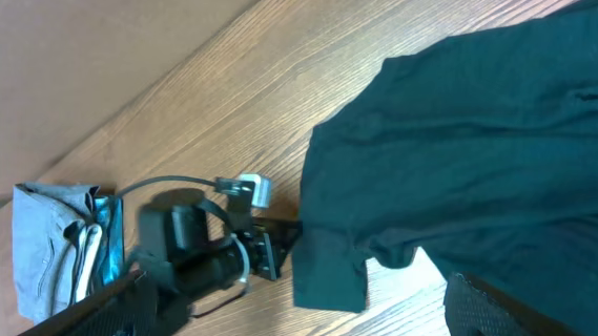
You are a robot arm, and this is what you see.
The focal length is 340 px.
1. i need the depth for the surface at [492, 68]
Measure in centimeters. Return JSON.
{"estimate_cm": 42.2}
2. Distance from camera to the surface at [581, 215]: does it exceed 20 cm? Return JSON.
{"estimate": true}
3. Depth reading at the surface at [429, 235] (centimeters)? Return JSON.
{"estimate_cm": 44.0}
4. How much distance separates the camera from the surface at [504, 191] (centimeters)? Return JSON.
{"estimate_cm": 39.7}
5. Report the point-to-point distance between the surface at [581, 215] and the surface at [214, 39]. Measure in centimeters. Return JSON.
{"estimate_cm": 61.7}
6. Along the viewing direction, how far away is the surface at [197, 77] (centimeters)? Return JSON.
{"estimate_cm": 65.4}
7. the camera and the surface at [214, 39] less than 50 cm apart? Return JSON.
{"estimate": false}
